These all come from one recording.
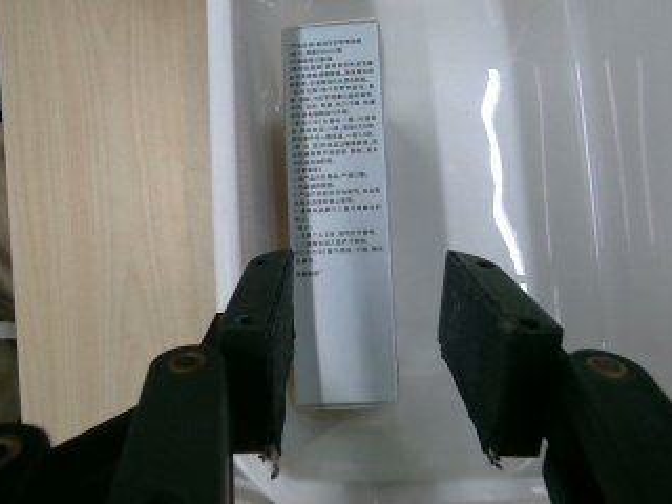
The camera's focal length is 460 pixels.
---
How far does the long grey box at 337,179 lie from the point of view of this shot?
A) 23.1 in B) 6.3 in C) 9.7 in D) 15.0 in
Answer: B) 6.3 in
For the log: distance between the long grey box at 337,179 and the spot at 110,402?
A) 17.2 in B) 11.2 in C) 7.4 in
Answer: C) 7.4 in
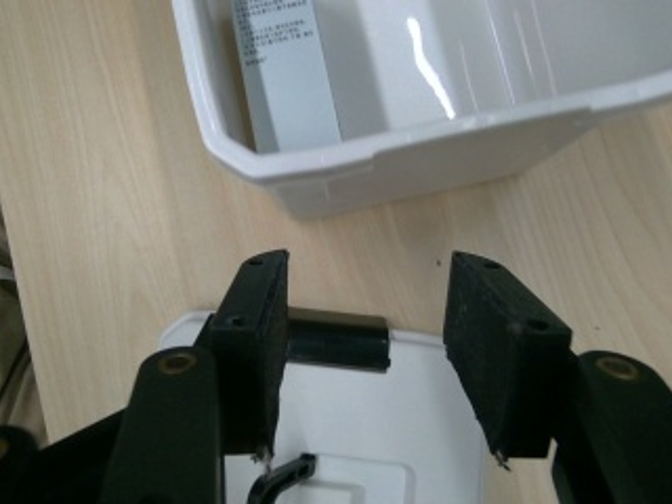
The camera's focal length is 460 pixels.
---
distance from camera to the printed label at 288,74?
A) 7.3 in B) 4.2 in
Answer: A) 7.3 in
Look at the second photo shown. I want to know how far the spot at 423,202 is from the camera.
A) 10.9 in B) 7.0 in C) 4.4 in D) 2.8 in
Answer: A) 10.9 in
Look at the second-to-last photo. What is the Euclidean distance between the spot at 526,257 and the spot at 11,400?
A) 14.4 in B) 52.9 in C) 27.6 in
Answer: A) 14.4 in
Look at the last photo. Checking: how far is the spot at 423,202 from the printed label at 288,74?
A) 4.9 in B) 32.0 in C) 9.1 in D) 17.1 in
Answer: A) 4.9 in
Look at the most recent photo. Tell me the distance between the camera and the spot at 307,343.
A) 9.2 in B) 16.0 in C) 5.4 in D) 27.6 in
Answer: A) 9.2 in
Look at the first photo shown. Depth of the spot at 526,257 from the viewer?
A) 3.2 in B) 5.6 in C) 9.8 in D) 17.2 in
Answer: C) 9.8 in
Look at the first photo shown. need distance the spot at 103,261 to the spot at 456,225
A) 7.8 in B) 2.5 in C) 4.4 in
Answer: A) 7.8 in
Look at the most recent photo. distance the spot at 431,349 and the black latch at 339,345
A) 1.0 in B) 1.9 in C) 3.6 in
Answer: B) 1.9 in
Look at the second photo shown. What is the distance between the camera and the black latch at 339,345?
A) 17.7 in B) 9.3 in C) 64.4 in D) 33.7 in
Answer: B) 9.3 in
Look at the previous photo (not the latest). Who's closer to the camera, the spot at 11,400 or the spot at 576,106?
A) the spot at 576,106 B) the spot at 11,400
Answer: A) the spot at 576,106
